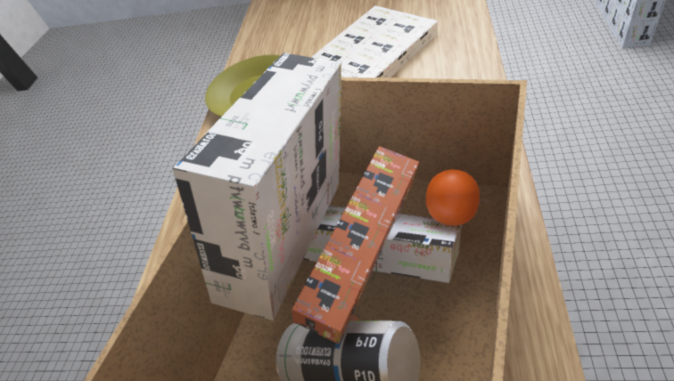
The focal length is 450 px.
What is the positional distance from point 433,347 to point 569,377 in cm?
13.2

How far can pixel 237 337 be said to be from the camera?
529 mm

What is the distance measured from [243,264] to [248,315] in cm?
19.7

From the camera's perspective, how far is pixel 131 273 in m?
1.685

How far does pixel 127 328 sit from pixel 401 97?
0.363 meters

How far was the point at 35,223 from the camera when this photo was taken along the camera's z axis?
77.99 inches

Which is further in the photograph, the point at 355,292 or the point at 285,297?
the point at 285,297

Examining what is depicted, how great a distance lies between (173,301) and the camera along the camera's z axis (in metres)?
0.427

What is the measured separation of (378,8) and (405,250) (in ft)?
2.002

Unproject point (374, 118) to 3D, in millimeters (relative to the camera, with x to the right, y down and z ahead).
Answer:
(48, -90, 560)

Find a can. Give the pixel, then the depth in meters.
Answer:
(351,361), 0.370 meters

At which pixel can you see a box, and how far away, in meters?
(264, 182), 0.323 meters

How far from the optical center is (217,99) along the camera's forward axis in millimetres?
837

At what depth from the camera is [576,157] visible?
158.6 cm

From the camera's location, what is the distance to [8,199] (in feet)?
6.987

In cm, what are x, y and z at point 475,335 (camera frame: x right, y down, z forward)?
(14.7, 15.4, 47.0)

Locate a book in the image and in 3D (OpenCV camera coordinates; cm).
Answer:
(379, 43), at (7.8, -27.0, 82.1)

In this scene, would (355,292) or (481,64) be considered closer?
(355,292)

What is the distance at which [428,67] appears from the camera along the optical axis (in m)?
0.788
